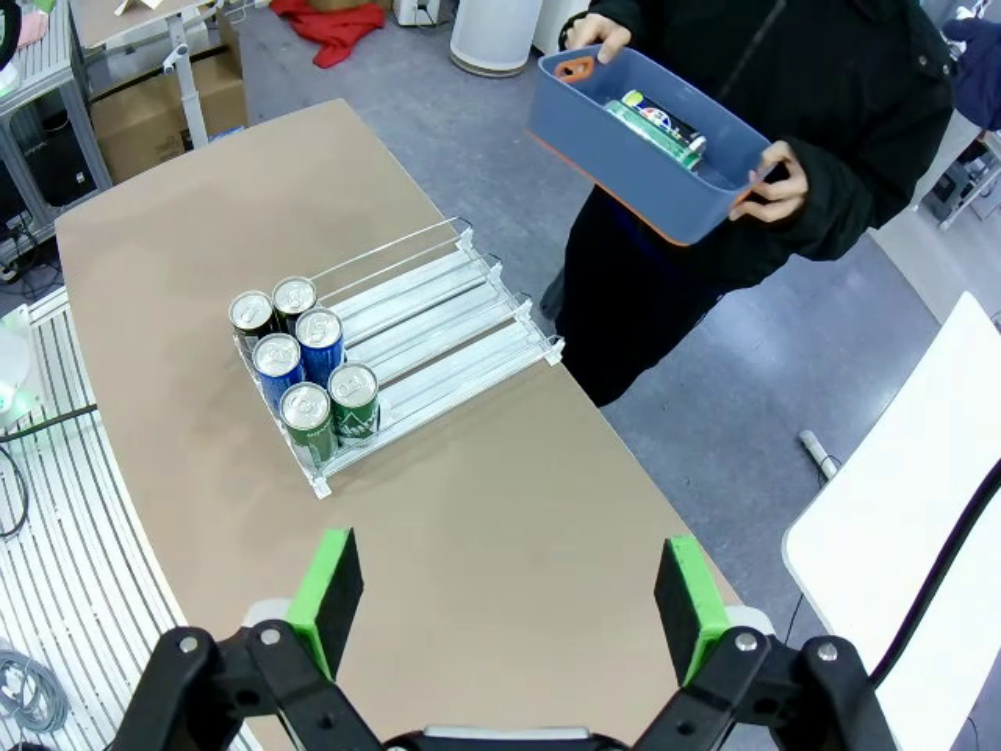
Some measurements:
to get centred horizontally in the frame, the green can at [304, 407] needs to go right.
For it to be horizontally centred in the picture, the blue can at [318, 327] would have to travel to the right.
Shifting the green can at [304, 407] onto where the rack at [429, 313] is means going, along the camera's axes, 9.9 cm right, 12.5 cm up and 23.4 cm forward.
